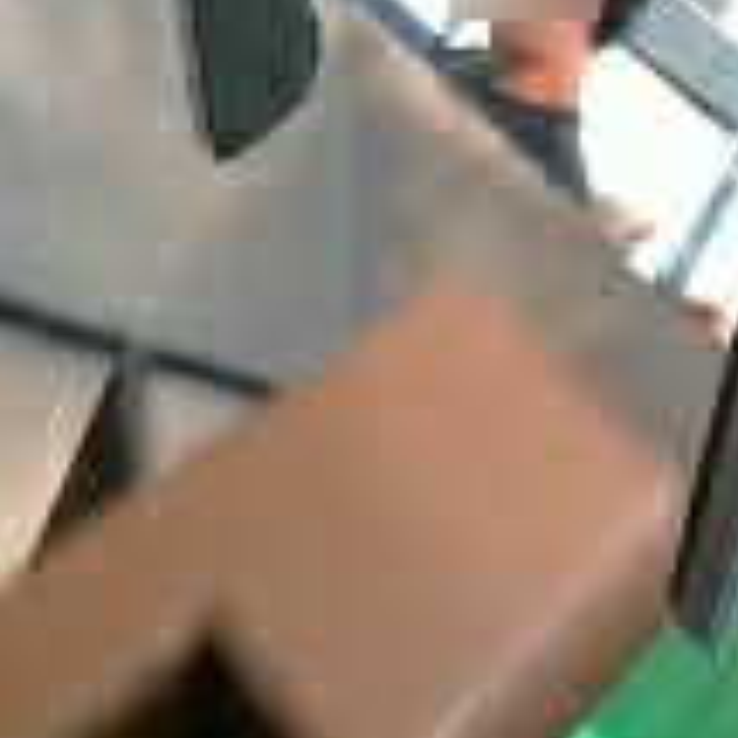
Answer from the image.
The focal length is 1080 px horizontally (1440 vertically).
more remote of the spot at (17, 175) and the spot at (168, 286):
the spot at (168, 286)
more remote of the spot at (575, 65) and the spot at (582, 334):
the spot at (575, 65)
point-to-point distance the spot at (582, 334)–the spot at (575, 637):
46cm
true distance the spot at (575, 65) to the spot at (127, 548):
136cm
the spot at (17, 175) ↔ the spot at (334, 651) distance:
30cm
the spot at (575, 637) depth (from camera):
16cm
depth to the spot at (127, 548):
15cm
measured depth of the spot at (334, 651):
15cm
